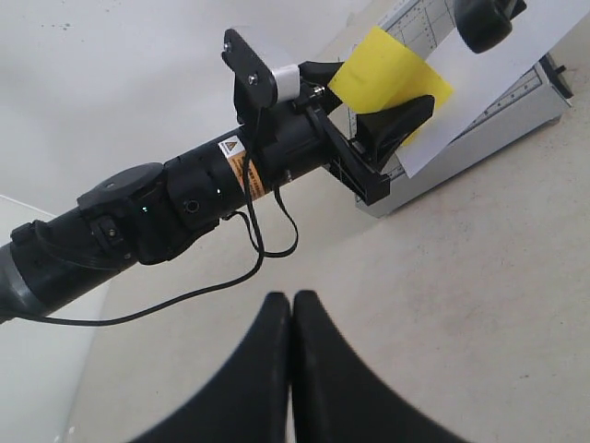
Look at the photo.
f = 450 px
<question>How far does pixel x=29, y=386 lie from the point of view of this shot?</question>
<answer>87.1 cm</answer>
<question>What's the range from the camera to pixel x=473, y=253?</question>
<answer>34.0 cm</answer>
<question>Along the viewing direction, how far away is pixel x=514, y=392?</question>
<answer>27.6 cm</answer>
<question>how far apart pixel x=386, y=76 and pixel x=29, y=386</question>
<answer>90.5 cm</answer>
<question>Tell me how far it is between pixel x=403, y=403 and pixel x=549, y=187.</question>
<answer>29.3 cm</answer>
<question>Work out how far pixel x=549, y=187 is from the camera's viewpoint.</question>
<answer>31.4 cm</answer>
<question>Which one's nearer, pixel x=580, y=198 or pixel x=403, y=403?</question>
<answer>Pixel x=403, y=403</answer>
